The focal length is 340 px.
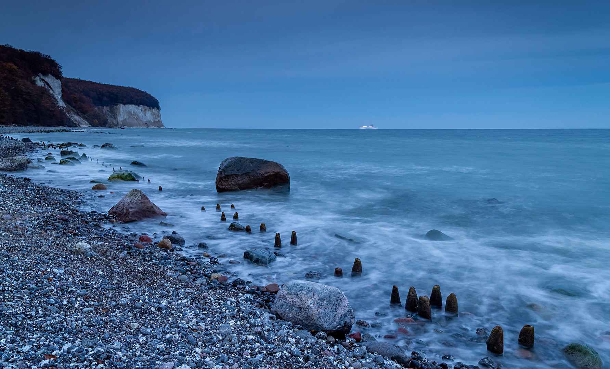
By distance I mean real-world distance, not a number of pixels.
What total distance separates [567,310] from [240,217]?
6113mm

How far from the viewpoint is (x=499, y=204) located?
1105cm

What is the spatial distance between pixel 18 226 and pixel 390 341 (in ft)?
18.4

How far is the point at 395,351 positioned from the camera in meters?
3.11

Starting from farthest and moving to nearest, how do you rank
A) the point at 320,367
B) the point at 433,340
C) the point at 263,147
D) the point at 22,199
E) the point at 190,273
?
1. the point at 263,147
2. the point at 22,199
3. the point at 190,273
4. the point at 433,340
5. the point at 320,367

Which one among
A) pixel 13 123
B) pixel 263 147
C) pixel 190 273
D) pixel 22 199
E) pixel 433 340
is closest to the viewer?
pixel 433 340

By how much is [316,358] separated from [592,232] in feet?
28.6

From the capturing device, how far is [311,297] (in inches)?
136

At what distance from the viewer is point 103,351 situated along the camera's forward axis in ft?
8.49

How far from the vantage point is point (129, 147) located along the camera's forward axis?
30.4 m

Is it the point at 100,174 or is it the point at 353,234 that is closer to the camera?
the point at 353,234

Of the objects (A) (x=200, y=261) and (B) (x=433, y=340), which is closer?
(B) (x=433, y=340)

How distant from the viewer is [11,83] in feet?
146

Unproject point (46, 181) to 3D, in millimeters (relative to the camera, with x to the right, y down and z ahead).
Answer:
(-8069, -102, 10727)

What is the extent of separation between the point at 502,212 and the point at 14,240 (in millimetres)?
11093

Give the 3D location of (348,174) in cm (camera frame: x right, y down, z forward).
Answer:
(223, -52, 1762)

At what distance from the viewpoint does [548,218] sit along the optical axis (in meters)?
9.56

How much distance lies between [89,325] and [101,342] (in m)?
0.29

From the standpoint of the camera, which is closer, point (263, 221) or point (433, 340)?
point (433, 340)

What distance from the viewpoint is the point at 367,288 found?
4754 millimetres

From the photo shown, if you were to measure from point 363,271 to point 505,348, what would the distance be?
2183mm

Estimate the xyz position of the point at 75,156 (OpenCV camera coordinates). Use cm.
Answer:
(-1113, -134, 1666)

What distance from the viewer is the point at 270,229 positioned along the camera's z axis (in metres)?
7.26
